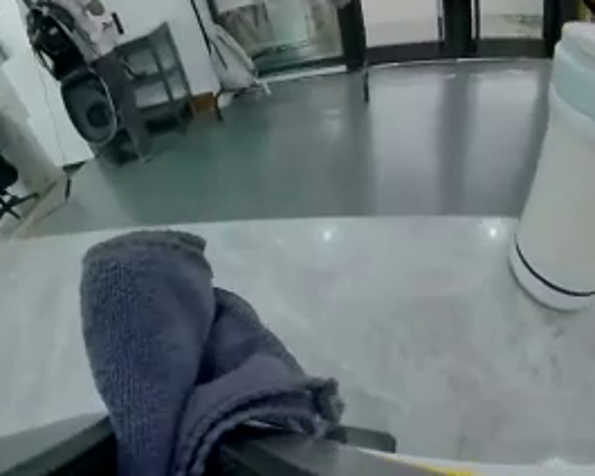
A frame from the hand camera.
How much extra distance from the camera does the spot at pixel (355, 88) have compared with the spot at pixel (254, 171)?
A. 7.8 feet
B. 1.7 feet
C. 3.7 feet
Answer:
B
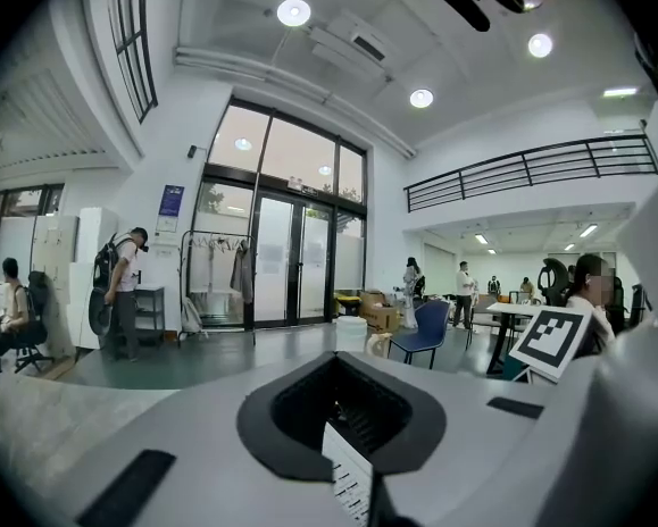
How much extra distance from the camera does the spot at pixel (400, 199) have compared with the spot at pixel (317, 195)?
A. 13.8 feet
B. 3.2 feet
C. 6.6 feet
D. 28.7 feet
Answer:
B
